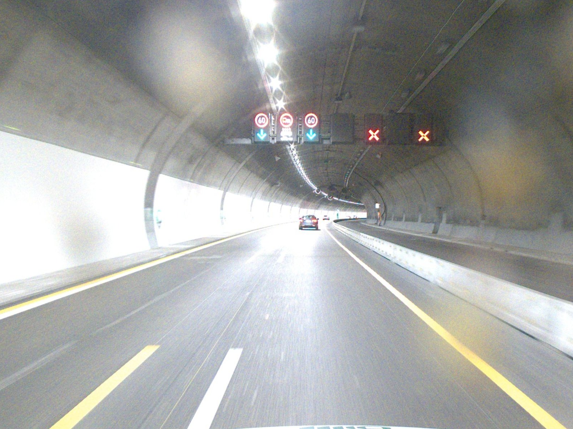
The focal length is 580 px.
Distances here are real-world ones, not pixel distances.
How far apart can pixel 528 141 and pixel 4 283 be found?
2079 cm

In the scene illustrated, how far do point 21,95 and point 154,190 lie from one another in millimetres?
12715

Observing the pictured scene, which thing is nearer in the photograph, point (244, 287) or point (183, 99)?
point (244, 287)

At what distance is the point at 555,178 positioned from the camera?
23.5 m

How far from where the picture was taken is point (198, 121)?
83.1 feet

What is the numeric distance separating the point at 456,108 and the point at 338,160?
4598 centimetres

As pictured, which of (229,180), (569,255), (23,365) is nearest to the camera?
(23,365)

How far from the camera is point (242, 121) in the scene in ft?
105

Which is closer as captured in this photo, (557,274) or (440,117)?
(557,274)

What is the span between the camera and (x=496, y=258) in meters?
20.2

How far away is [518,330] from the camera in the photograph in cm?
754

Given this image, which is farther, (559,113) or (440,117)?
(440,117)

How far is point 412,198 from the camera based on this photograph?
5715 cm

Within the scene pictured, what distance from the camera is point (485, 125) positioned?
27174mm

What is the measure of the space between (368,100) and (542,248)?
14.6 metres

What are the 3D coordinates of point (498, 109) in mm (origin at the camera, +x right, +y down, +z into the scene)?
(9130, -4311, 24568)

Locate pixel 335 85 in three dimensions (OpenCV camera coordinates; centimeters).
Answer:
(268, -667, 3142)

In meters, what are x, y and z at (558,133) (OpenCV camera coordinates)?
(10.31, -2.94, 21.54)

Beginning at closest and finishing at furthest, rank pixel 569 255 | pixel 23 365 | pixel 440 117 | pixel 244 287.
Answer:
pixel 23 365
pixel 244 287
pixel 569 255
pixel 440 117

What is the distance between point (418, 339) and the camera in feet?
23.1

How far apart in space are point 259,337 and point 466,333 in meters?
2.64

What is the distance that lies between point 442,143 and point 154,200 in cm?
1593

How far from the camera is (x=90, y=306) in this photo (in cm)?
968
